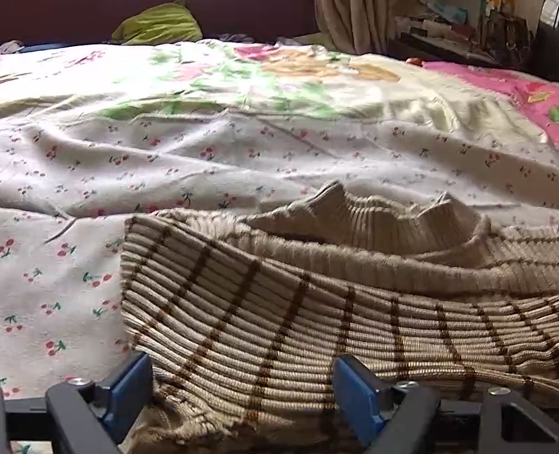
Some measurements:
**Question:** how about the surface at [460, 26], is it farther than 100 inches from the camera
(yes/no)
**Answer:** No.

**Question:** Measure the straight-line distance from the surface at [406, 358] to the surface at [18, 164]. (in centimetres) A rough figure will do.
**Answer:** roughly 36 centimetres

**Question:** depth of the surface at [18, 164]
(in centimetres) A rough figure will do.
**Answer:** The camera is 34 centimetres from the surface at [18, 164].

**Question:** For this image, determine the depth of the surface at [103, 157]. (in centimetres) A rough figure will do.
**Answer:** Maybe 36 centimetres.

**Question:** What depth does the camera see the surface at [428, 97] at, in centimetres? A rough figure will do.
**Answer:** Approximately 63 centimetres.

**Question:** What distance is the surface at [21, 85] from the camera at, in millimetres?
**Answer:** I'd estimate 622 millimetres.

